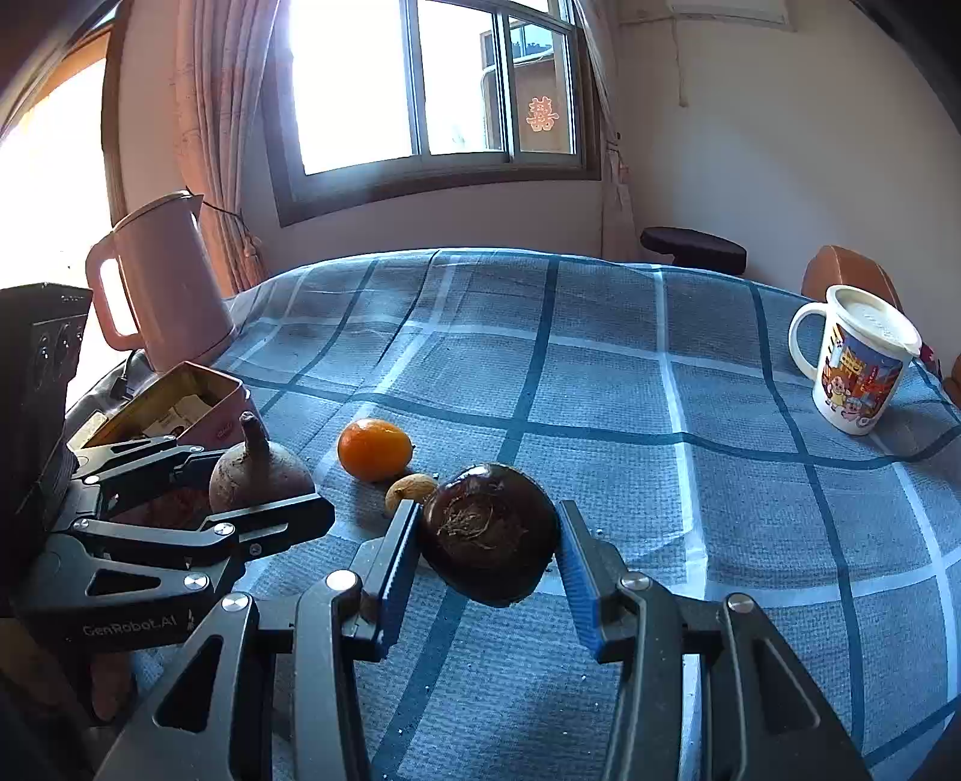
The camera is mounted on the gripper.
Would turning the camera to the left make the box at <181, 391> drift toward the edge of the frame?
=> no
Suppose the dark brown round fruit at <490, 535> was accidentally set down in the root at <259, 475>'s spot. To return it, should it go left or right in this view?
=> right
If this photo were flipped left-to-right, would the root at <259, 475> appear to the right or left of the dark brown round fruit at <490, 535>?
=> right
